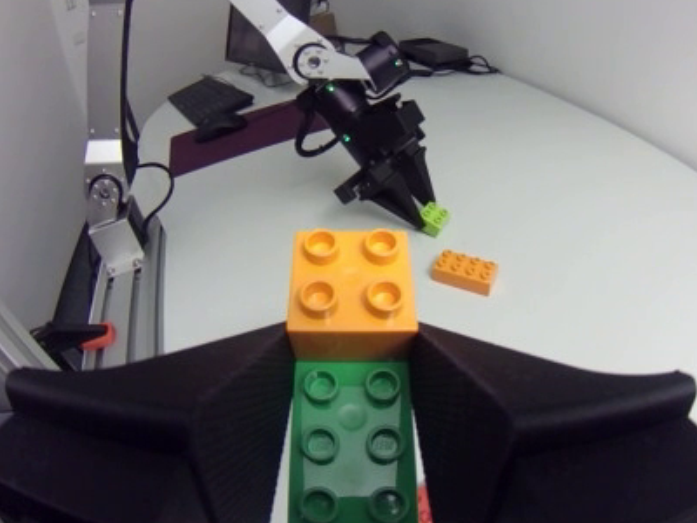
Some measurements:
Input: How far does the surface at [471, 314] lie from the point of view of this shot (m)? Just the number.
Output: 0.37
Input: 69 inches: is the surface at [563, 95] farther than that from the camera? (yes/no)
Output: No.
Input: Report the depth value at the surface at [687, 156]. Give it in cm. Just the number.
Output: 52
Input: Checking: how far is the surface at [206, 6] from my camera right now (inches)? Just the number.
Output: 83
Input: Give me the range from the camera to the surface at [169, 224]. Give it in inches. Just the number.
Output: 23
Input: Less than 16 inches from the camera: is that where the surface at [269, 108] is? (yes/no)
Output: No.
